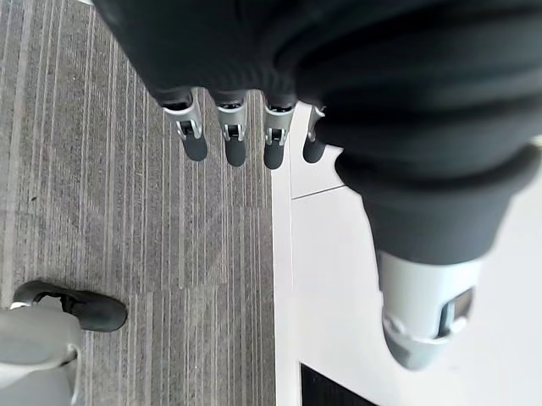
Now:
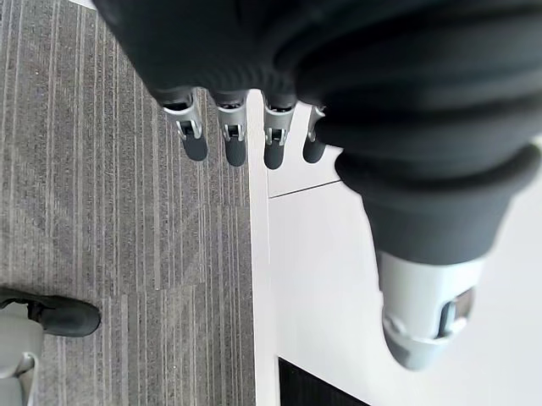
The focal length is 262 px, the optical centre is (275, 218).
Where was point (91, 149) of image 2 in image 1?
[123, 150]
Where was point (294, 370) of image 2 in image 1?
[316, 377]
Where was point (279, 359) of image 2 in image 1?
[302, 365]
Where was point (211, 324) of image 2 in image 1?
[232, 325]
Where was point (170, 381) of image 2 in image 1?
[191, 381]
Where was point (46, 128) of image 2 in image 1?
[81, 131]
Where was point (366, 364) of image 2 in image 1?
[395, 372]
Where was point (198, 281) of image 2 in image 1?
[220, 281]
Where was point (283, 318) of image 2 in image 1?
[305, 322]
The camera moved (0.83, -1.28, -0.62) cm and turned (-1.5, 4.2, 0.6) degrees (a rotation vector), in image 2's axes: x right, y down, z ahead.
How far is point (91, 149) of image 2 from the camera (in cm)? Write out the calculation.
In image 1: (123, 150)
Lens distortion: small
Corrected for the turn = (123, 150) rotated by (1.5, -4.2, -0.6) degrees = (94, 141)
Shift in y = 141 − 149 = -8 px, too small to triangulate
Depth by eye ≈ 52.9 cm
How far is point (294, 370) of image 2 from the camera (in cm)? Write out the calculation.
In image 1: (316, 377)
Lens distortion: small
Corrected for the turn = (316, 377) rotated by (1.5, -4.2, -0.6) degrees = (298, 366)
Shift in x = 298 − 294 = 4 px, too small to triangulate
Depth by eye ≈ 59.9 cm
